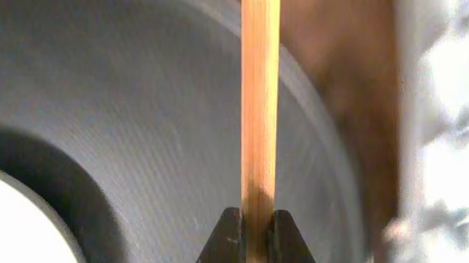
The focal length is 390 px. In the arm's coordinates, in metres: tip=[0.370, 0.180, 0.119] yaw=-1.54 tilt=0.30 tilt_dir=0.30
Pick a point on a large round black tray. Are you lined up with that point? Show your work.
Large round black tray: pixel (115, 111)
Where the gripper would land: (275, 118)
Error right in the image ≈ -0.091 m
Error up in the image ≈ 0.003 m
Image right, in the arm's axes = (cos(yaw), sin(yaw)) = (cos(-1.54), sin(-1.54)) = (0.031, -1.000)
Image up, in the arm's axes = (-sin(yaw), cos(yaw)) = (1.000, 0.031)
Move = error right × image right + error up × image up = -0.091 × (0.031, -1.000) + 0.003 × (1.000, 0.031) = (0.000, 0.091) m
Target = tip + move = (0.370, 0.180) + (0.000, 0.091) = (0.370, 0.271) m
Length of the move = √(0.000² + 0.091²) = 0.091 m
Lined up (within 0.02 m)? 0.091 ≥ 0.02, so no
